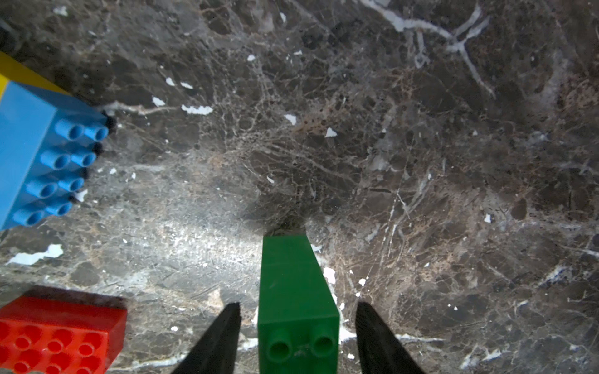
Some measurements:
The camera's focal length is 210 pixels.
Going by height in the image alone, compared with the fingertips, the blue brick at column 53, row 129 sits higher.
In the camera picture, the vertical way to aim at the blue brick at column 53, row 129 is up.
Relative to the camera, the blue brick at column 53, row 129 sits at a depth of 0.097 meters.
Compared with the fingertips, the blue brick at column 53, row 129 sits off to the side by 0.113 meters left.
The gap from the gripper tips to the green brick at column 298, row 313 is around 0.017 meters.
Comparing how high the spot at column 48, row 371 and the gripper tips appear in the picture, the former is lower.
